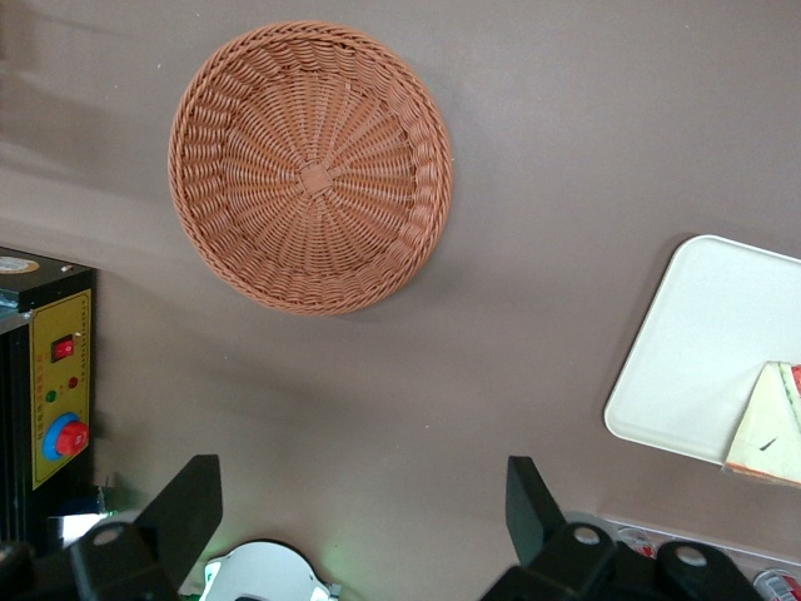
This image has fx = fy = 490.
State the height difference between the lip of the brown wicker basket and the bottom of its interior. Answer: approx. 4.3 cm
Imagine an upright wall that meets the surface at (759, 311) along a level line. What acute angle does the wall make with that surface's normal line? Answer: approx. 0°
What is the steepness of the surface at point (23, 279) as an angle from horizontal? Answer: approx. 89°
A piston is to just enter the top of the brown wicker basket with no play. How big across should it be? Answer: approx. 27.4 cm
